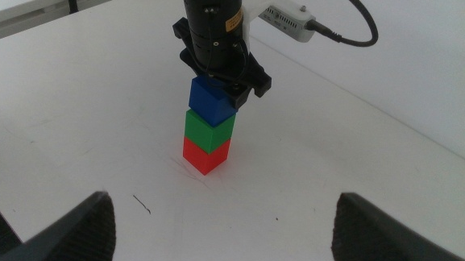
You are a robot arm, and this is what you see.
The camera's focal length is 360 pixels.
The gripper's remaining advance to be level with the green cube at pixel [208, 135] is 35.6 cm.
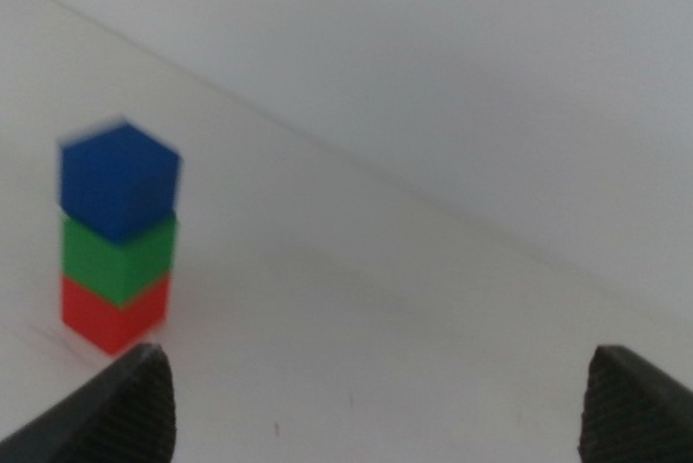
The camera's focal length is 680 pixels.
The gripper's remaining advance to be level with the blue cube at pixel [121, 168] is 27.5 cm.
